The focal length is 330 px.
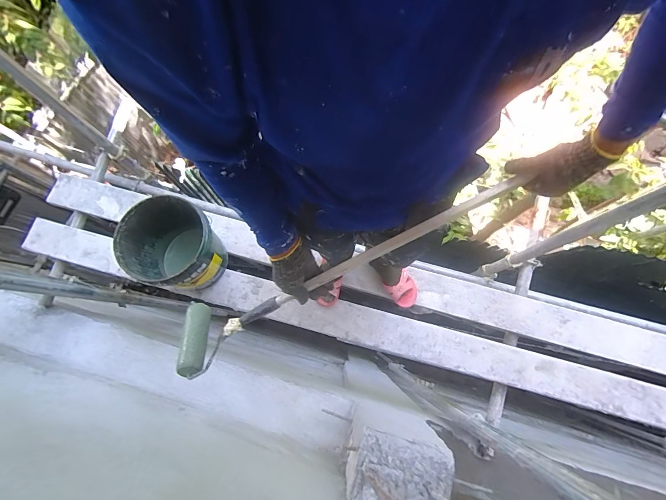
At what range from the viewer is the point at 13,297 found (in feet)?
4.67

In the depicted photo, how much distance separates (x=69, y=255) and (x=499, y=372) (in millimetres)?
1871

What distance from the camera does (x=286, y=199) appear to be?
53.9 centimetres

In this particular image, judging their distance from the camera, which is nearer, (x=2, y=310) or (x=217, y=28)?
(x=217, y=28)

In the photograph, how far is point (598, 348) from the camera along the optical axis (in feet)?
4.38

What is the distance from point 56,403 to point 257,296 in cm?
71.1

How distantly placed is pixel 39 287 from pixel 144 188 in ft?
2.75

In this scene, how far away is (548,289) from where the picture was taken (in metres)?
2.33

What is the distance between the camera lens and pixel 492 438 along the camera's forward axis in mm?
1062

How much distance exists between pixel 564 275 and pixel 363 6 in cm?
266.4

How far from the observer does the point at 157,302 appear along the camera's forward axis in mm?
1904

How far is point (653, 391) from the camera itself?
1.32m

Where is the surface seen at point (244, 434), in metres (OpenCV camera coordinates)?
(-0.333, 0.694, 1.253)

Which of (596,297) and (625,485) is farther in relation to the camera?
(596,297)

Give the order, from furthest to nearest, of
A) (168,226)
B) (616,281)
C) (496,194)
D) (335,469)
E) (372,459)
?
(616,281) > (168,226) > (335,469) > (372,459) > (496,194)

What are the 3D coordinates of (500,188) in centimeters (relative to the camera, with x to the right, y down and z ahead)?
(30.1, -11.1, 59.8)

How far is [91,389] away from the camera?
119.1cm

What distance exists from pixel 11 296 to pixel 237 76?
5.923 feet

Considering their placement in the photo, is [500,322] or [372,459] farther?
[500,322]

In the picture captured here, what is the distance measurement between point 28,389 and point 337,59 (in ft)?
4.63

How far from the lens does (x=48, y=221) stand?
1.52m

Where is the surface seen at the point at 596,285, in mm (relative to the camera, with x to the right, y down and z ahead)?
(1755, 235, 2218)

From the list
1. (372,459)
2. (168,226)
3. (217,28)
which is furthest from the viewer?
(168,226)
